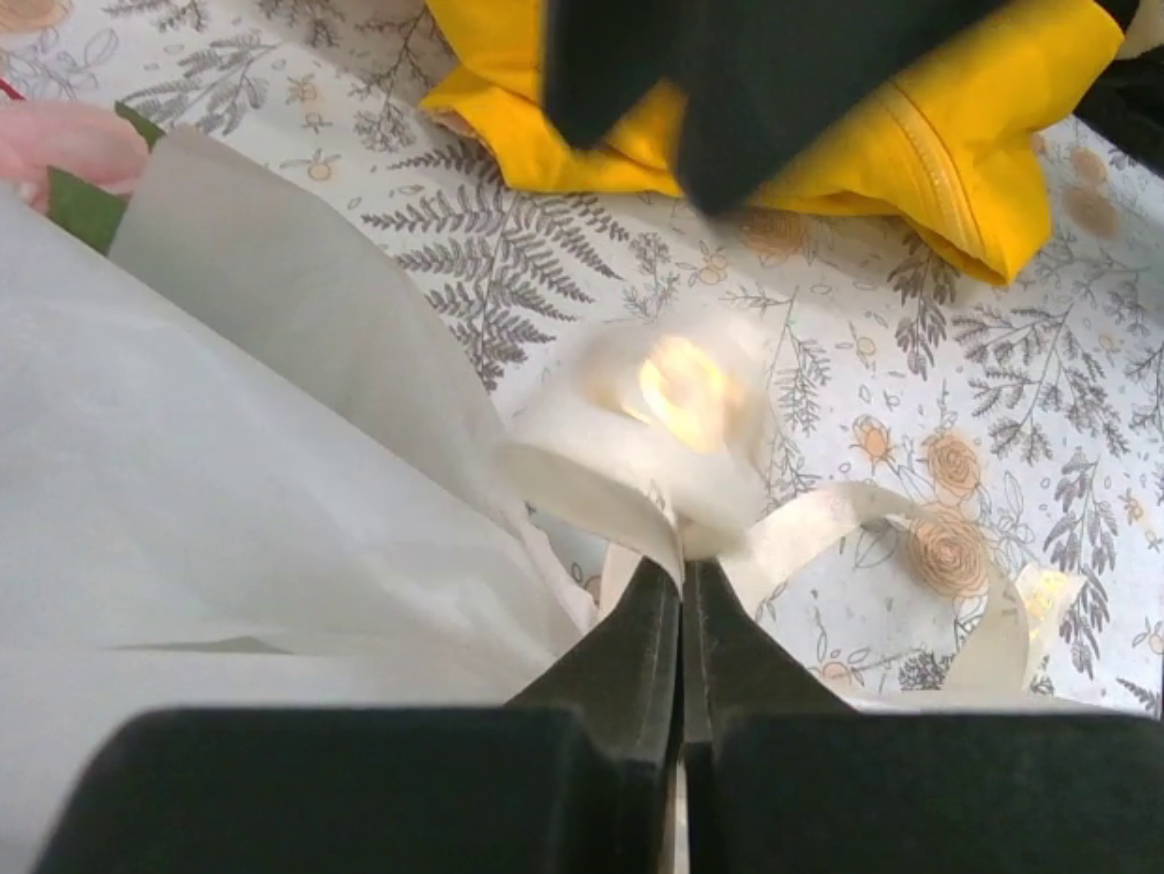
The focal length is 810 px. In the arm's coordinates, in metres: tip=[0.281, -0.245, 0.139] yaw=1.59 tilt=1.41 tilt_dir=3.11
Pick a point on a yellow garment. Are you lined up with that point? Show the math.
Yellow garment: at (930, 160)
Spot straight below the gripper: (570, 712)
Gap right in the image ≈ 0.115 m
Gap up in the image ≈ 0.209 m
Image right, in the arm's axes = (cos(yaw), sin(yaw)) = (cos(1.59), sin(1.59)) = (-0.019, 1.000)
Image up, in the arm's axes = (-sin(yaw), cos(yaw)) = (-1.000, -0.019)
Move = gap right · image right + gap up · image up = 0.115 · (-0.019, 1.000) + 0.209 · (-1.000, -0.019) = (-0.211, 0.111) m
New position = tip + move = (0.281, -0.245) + (-0.211, 0.111) = (0.070, -0.134) m
Length of the move = √((-0.211)² + 0.111²) = 0.238 m
Lined up (within 0.02 m)? 0.238 ≥ 0.02, so no
